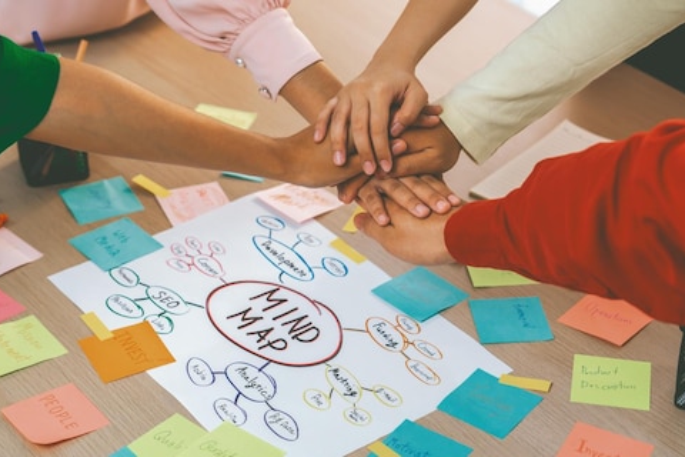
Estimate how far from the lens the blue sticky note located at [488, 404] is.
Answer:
about 1.44 m
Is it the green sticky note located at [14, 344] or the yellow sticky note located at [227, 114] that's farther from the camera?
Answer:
the yellow sticky note
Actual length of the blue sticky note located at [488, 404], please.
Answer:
about 0.08 m
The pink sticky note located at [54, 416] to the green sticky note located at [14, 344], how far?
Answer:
about 0.10 m
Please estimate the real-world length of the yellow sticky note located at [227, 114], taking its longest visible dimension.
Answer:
about 0.07 m
